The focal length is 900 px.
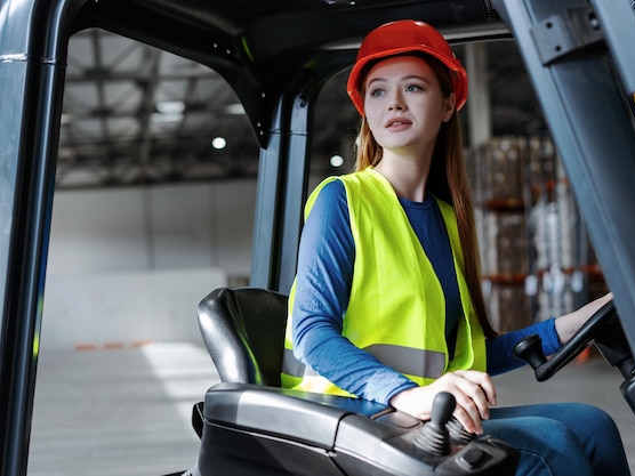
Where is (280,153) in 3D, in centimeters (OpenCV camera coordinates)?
(-11, -26, 276)

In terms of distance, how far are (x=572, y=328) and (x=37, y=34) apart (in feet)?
4.43

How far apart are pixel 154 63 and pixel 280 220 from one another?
48.8ft

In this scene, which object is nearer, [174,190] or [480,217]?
[480,217]

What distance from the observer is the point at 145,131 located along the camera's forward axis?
24018 millimetres

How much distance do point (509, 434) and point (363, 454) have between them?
35 cm

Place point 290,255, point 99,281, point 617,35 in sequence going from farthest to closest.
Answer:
point 99,281 > point 290,255 > point 617,35

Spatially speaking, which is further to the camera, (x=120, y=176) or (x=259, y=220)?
(x=120, y=176)

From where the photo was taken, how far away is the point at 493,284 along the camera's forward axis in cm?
1203

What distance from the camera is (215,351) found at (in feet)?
6.99

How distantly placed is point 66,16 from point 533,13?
38.9 inches

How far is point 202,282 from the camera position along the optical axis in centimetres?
1981

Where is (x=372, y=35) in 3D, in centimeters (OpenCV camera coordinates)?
(12, -45, 199)

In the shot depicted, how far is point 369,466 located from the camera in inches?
55.5

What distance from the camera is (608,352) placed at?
1941 mm

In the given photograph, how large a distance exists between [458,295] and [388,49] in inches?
22.3

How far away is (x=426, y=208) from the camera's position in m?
2.08

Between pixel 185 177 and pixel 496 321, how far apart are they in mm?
19085

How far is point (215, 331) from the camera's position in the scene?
214cm

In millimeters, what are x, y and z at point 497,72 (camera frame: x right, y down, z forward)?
(3711, -3417, 18680)

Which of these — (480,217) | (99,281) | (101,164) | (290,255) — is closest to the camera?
(290,255)

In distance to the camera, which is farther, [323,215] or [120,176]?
[120,176]

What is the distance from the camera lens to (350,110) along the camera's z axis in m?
23.0
